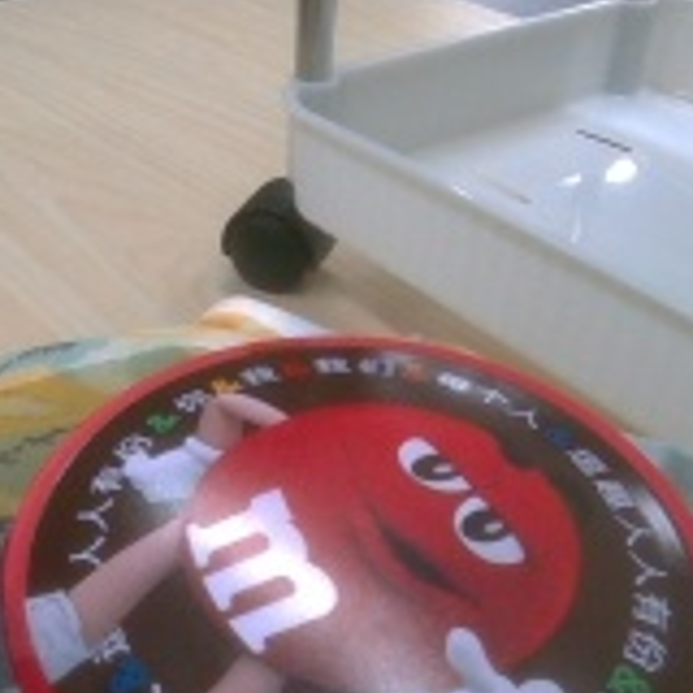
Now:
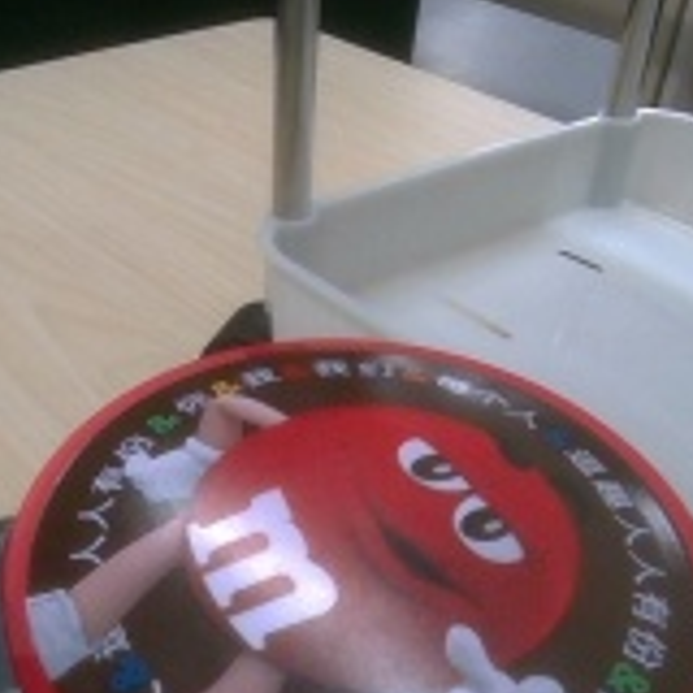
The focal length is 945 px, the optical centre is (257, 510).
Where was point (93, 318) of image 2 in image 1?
[115, 208]
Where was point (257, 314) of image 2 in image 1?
[279, 186]
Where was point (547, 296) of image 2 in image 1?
[565, 170]
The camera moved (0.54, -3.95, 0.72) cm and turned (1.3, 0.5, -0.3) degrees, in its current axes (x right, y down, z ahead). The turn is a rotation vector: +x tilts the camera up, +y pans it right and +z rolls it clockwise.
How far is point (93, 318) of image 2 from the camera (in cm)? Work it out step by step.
Same point in image 1: (115, 208)
Lens distortion: small
With the camera's turn undone = (115, 208) rotated by (-1.3, -0.5, 0.3) degrees = (109, 230)
Disparity in y = 230 - 318 = -88 px
Pixels from centre = 230 - 510 = -280 px
Depth = (focal length × move down - pixels from centre × move ahead) / disparity = (945 × (-3.95) - (-280) × 0.72) / (-88) = (-3732.75 - (-201.6)) / (-88) = -3531.15 / (-88) = 40.1 cm
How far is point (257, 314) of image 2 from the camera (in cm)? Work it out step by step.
Same point in image 1: (279, 186)
Lens distortion: small
With the camera's turn undone = (279, 186) rotated by (-1.3, -0.5, 0.3) degrees = (272, 210)
Disparity in y = 210 - 314 = -104 px
Pixels from centre = 210 - 510 = -300 px
Depth = (focal length × move down - pixels from centre × move ahead) / disparity = (945 × (-3.95) - (-300) × 0.72) / (-104) = (-3732.75 - (-216)) / (-104) = -3516.75 / (-104) = 33.8 cm
